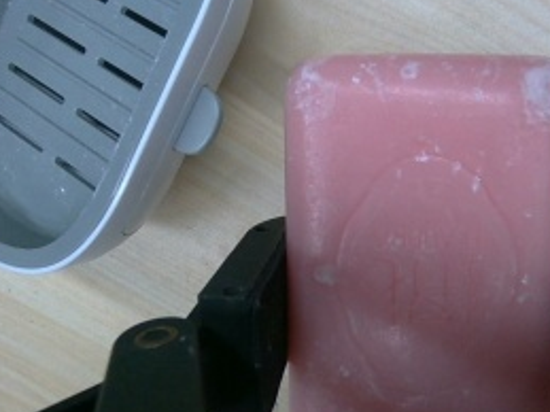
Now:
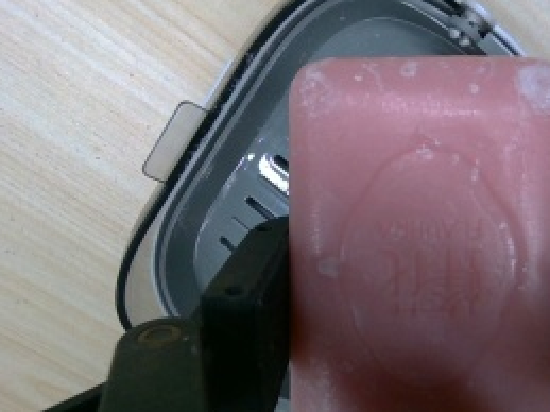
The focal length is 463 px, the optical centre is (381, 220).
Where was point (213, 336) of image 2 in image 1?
on the gripper
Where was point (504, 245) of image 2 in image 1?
moved
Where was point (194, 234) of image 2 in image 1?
out of view
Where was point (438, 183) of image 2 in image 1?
moved
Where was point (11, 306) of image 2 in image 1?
out of view
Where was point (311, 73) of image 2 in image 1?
moved
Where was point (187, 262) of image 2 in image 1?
out of view
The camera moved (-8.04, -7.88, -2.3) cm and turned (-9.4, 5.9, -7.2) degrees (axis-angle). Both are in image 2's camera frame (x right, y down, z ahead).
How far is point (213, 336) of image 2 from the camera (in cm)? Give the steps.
Match in image 1: it moves with the camera, so can't triangulate
Depth ~ 7.0 cm
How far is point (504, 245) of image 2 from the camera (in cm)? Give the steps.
Match in image 1: it moved, so can't triangulate
Depth ~ 8.0 cm
